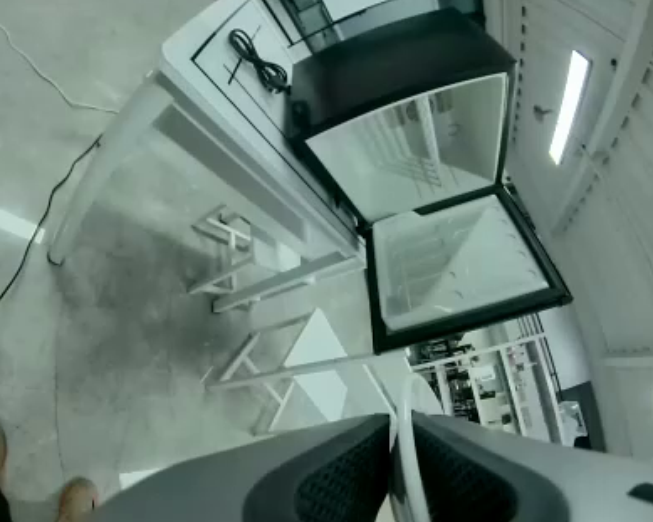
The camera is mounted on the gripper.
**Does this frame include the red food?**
no

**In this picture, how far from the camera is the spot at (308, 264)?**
roughly 0.908 meters

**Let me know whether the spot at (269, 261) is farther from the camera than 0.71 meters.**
yes

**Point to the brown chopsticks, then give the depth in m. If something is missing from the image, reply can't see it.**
can't see it

